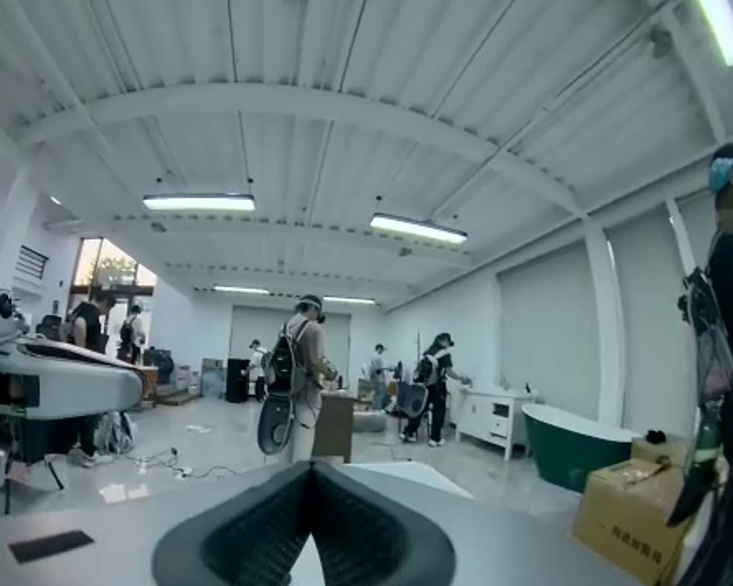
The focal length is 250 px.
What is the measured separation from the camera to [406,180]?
2.60 meters

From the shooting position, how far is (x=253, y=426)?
3.11 metres

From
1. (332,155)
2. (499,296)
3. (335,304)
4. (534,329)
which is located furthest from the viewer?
(335,304)

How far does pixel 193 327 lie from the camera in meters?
4.39

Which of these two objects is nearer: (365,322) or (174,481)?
(174,481)

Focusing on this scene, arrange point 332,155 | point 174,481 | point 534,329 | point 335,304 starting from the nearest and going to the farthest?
point 174,481
point 332,155
point 534,329
point 335,304

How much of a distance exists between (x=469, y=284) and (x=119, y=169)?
17.162 ft

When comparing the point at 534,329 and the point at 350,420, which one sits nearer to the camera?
the point at 350,420

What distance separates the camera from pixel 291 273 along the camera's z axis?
485.5 centimetres

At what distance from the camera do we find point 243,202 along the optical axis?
225.7 centimetres

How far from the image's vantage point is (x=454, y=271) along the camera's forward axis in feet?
15.21

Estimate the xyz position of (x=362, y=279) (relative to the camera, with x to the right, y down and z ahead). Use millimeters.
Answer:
(-81, -278, 5297)

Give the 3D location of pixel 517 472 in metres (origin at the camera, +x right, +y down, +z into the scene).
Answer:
(1.680, 1.757, 2.071)

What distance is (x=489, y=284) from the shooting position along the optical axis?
405.9cm

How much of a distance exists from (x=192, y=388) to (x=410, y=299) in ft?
17.66

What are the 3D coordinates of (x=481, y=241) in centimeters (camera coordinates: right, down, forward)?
(171.7, -79.1, 375.6)

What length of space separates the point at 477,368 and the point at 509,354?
0.58m

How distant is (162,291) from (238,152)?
410.2cm

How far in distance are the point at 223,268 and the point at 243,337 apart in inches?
57.88

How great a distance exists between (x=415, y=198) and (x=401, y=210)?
263 millimetres

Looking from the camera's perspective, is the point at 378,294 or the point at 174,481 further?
the point at 378,294

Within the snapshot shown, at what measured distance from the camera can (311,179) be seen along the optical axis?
8.263ft

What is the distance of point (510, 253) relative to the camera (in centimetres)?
376.4
